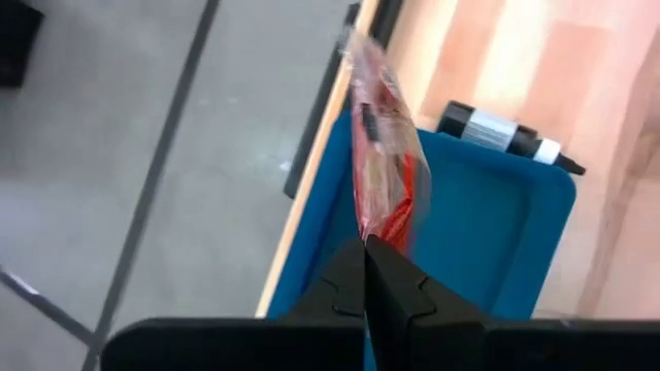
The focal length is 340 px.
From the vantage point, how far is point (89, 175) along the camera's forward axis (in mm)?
1661

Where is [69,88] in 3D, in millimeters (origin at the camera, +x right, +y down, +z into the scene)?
(-1417, -541, 1778)

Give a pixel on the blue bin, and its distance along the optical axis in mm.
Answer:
(485,237), 301 mm

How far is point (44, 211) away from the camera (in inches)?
68.58

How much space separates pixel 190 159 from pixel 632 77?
4.847ft

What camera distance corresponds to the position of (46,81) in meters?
1.84

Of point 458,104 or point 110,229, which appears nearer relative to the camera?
point 458,104

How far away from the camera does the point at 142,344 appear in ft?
0.12

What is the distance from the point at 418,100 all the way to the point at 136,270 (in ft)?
5.22

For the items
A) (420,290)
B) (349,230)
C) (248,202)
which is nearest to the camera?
(420,290)

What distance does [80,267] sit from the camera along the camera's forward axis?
1618mm

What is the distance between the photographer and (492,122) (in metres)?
0.28

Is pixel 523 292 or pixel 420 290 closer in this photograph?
pixel 420 290

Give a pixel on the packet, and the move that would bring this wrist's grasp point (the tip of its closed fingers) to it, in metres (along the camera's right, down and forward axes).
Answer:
(373, 229), offset (0.003, -0.006, -0.005)

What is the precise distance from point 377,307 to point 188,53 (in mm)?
1729

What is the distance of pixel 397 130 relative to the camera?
0.363 ft

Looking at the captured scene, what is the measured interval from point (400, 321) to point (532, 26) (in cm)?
34.4

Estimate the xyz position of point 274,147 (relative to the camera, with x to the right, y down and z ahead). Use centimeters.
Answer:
(-23.1, -16.2, 133.2)

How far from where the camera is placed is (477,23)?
32.2 cm
